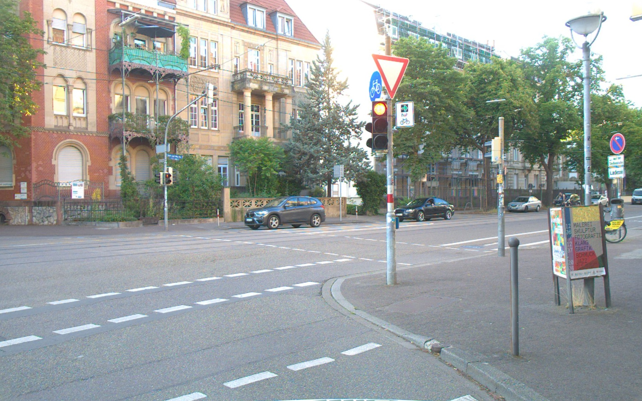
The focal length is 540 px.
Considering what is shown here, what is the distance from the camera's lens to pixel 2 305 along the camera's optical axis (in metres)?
8.22

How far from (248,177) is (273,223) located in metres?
13.5

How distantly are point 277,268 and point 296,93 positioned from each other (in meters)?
34.6

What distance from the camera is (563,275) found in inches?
280

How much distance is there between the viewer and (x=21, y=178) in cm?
3127

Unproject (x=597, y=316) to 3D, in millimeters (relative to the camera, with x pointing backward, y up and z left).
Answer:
(-6415, -1314, -3275)

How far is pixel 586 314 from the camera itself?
6.60 m

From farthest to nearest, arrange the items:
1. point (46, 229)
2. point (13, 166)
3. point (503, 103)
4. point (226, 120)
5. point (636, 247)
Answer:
point (503, 103), point (226, 120), point (13, 166), point (46, 229), point (636, 247)

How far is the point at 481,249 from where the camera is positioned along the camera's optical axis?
16.5 meters

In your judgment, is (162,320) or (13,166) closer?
(162,320)

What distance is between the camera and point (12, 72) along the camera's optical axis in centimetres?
2721

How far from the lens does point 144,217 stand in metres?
31.6

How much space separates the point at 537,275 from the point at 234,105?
33.7 meters

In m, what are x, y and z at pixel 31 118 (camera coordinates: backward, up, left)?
(-30.85, 4.42, 16.28)

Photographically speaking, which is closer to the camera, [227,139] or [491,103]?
[227,139]

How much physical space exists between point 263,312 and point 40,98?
2902cm

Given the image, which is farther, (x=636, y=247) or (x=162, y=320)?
(x=636, y=247)

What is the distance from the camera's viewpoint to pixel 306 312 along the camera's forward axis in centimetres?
759

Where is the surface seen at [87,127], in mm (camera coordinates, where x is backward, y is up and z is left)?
(-33194, 4195, 14182)

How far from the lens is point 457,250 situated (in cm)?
1621

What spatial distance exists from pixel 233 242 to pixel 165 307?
10.9 m

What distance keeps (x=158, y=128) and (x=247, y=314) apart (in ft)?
95.2

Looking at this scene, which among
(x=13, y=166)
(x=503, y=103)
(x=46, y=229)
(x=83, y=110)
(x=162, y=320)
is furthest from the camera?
(x=503, y=103)
